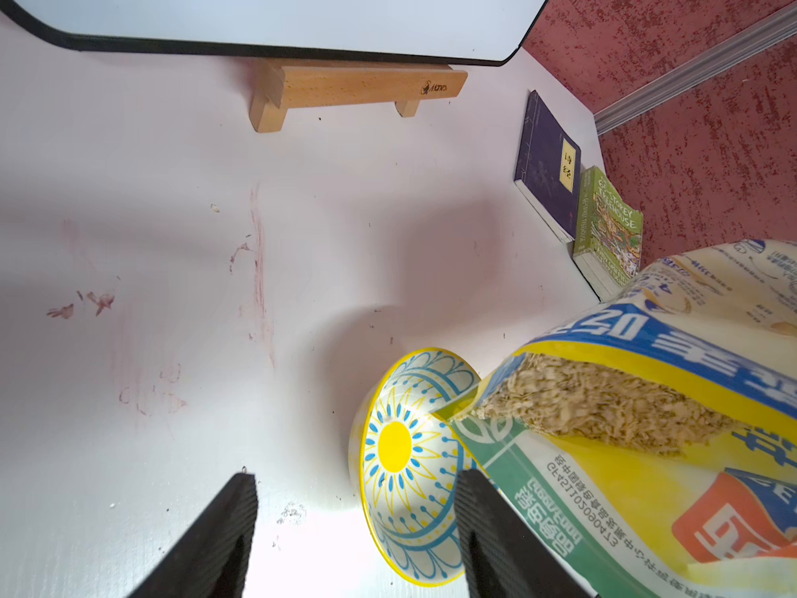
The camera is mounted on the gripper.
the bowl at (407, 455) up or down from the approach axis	down
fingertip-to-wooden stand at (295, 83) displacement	left 3.3 centimeters, up 10.2 centimeters and forward 15.1 centimeters
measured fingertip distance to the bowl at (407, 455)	16.1 centimeters
